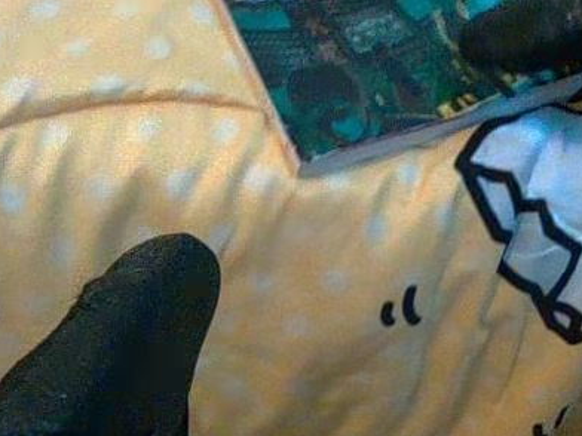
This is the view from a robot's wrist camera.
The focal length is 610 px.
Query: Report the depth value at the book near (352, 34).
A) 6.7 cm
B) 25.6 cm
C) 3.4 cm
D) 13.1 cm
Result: B
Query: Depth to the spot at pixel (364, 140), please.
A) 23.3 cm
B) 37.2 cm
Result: A
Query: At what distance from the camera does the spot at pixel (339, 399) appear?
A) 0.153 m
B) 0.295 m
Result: B
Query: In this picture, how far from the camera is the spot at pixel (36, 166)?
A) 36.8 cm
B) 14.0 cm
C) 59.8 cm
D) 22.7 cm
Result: D
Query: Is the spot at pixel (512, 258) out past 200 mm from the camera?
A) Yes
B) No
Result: A
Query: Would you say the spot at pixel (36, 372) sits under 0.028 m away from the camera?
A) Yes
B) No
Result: B
